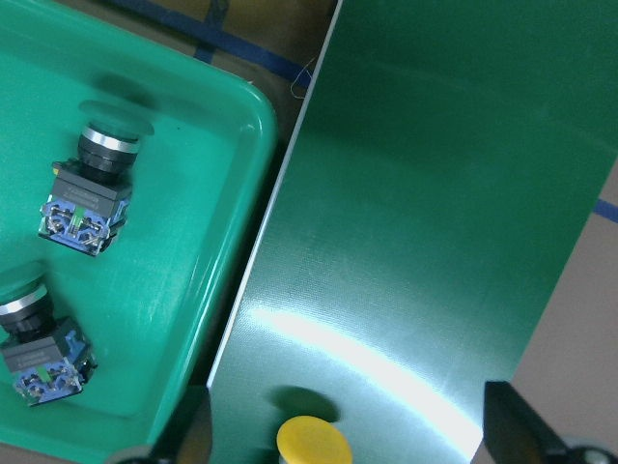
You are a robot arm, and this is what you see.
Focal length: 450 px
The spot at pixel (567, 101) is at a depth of 21 centimeters.
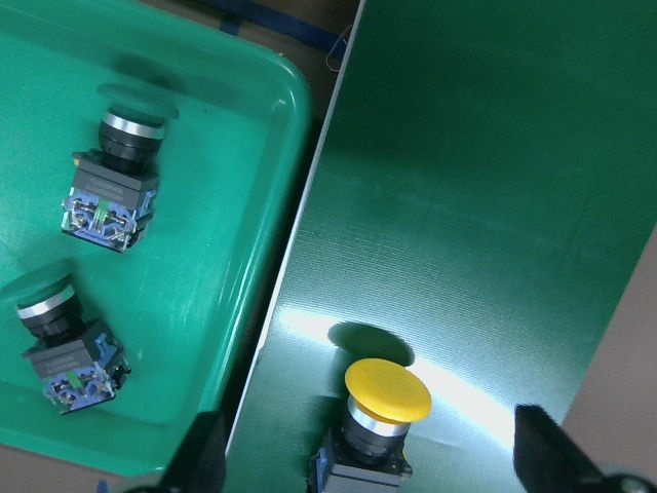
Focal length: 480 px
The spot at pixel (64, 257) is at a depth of 27 centimeters.
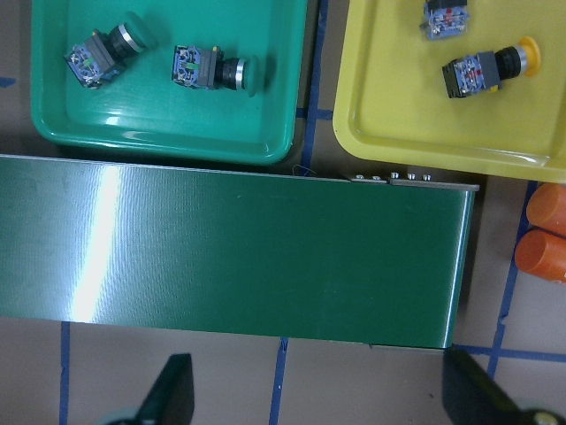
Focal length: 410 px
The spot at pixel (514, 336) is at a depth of 46 centimeters.
